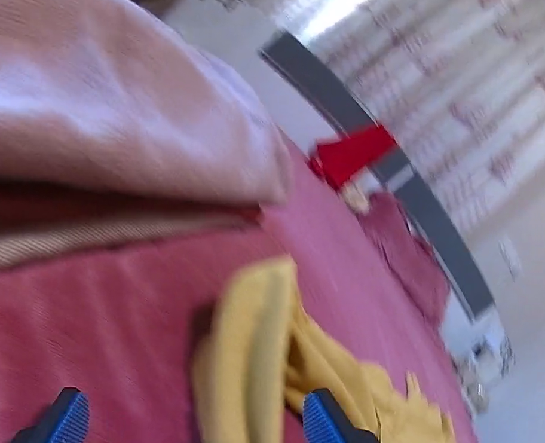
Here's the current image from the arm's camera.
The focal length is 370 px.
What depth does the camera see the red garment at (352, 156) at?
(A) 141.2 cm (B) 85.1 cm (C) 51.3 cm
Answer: (A) 141.2 cm
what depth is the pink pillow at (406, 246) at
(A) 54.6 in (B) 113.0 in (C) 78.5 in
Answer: (A) 54.6 in
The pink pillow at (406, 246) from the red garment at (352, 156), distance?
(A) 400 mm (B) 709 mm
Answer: (A) 400 mm
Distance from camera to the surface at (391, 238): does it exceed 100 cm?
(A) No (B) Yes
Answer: (B) Yes
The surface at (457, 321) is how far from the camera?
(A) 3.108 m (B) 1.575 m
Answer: (B) 1.575 m
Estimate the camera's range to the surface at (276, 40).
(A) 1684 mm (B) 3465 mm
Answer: (A) 1684 mm
